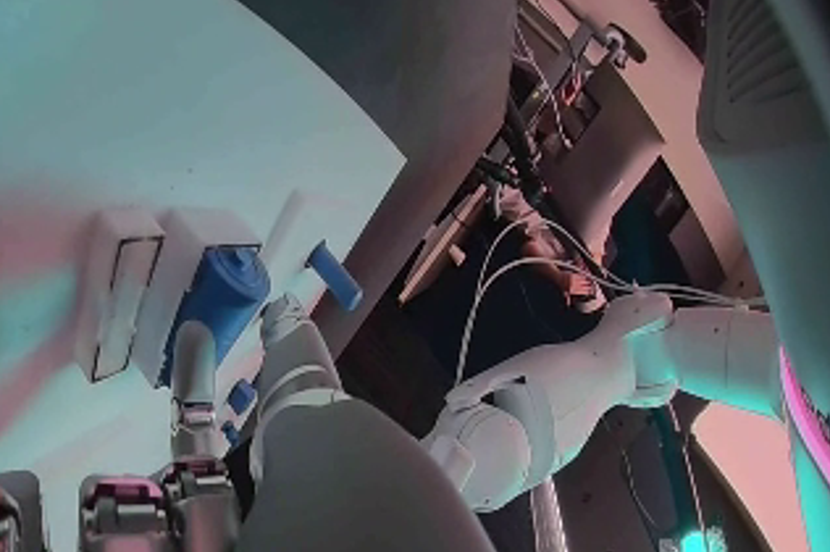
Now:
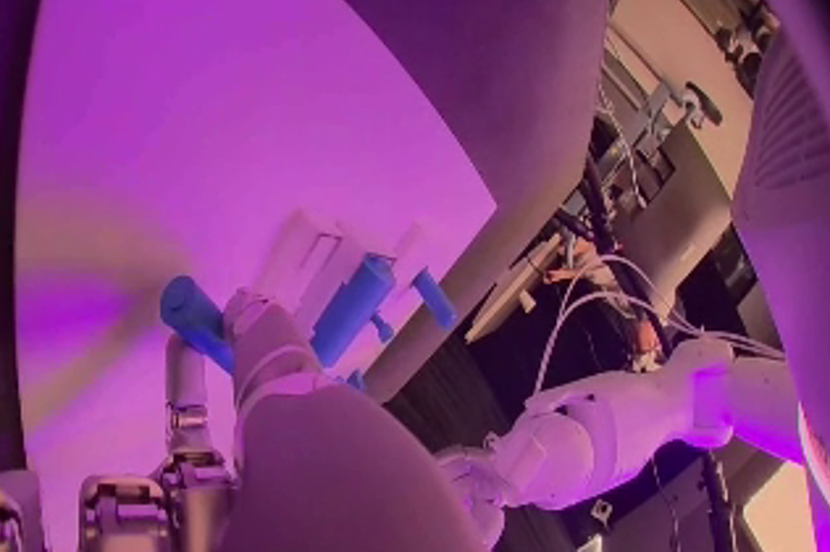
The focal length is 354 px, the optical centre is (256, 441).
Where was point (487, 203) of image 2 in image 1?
[397, 162]
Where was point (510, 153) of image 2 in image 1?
[415, 98]
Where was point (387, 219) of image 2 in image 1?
[243, 203]
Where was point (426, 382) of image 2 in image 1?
[363, 350]
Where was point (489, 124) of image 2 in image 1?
[379, 61]
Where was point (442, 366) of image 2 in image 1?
[378, 331]
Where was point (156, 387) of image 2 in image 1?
out of view
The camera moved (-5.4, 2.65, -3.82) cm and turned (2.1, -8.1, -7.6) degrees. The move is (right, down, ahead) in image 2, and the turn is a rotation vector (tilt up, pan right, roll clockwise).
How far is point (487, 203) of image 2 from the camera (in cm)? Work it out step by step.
Match in image 1: (397, 162)
Lens distortion: too large to triangulate
Depth by eye ≈ 27.5 cm
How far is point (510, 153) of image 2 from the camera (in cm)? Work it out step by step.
Match in image 1: (415, 98)
Lens distortion: too large to triangulate
Depth by eye ≈ 22.6 cm
